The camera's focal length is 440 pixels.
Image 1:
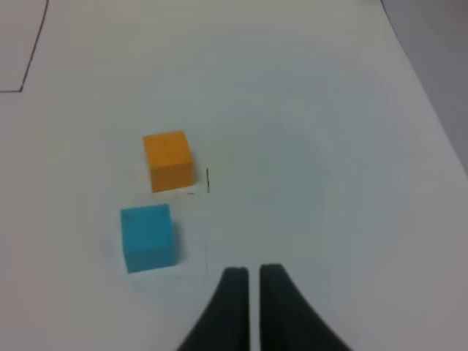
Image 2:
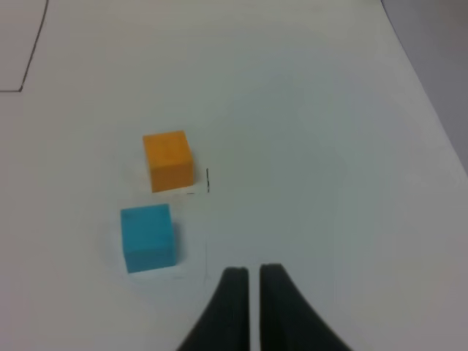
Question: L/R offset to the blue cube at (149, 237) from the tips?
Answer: 2.8 in left.

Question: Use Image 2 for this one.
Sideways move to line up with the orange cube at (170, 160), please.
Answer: 2.4 in left.

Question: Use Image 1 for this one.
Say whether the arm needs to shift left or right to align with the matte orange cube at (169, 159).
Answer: Left.

